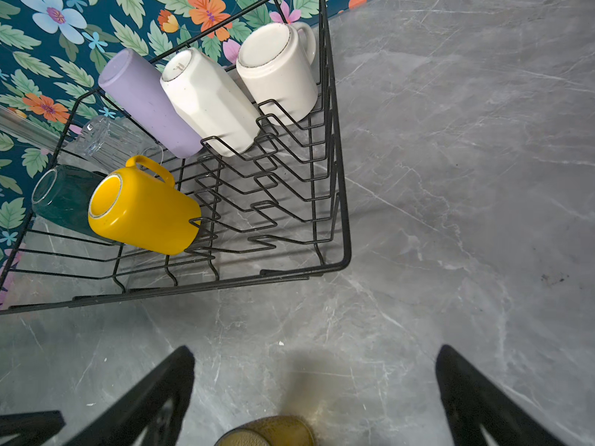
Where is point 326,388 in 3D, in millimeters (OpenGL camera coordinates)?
(29, -151, -247)

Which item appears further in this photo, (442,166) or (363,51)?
(363,51)

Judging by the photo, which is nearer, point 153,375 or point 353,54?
point 153,375

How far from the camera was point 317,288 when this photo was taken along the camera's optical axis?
28.3cm

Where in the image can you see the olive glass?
(270,433)

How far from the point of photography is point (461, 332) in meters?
0.216

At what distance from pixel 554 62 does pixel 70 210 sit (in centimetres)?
58.6

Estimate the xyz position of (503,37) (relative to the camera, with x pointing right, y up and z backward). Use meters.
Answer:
(0.248, 0.209, -0.286)

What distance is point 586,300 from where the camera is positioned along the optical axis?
0.618 feet

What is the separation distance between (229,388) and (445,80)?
42.7cm

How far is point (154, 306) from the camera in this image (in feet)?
1.236

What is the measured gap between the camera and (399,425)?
21.4 cm

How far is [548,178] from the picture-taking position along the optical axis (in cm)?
22.3

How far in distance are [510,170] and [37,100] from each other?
0.917 m

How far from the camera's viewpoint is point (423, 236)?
0.253 metres

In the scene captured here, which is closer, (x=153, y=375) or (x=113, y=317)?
(x=153, y=375)

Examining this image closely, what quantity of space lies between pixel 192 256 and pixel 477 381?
36.5 cm

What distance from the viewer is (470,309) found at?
218 millimetres
